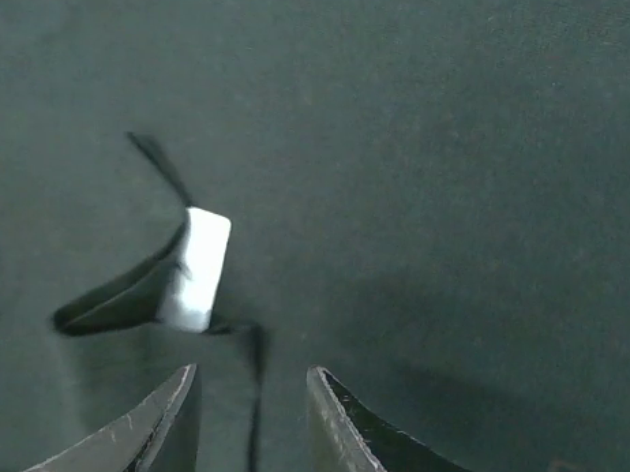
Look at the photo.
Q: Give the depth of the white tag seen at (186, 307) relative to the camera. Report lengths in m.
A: 0.21
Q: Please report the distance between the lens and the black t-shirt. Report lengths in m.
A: 0.15
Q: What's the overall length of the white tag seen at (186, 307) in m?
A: 0.05
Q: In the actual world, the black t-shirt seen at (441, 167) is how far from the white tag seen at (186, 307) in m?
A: 0.11
